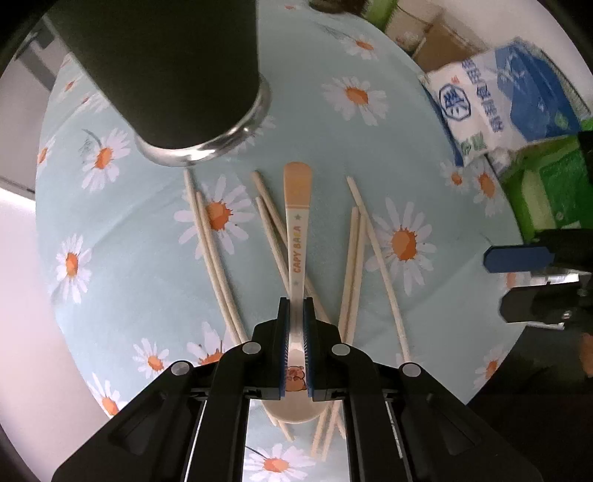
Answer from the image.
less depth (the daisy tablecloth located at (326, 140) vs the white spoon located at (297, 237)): The white spoon.
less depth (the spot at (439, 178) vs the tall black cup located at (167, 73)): The tall black cup located at (167, 73).
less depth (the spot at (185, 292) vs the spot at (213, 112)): The spot at (213, 112).
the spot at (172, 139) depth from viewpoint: 12 cm.
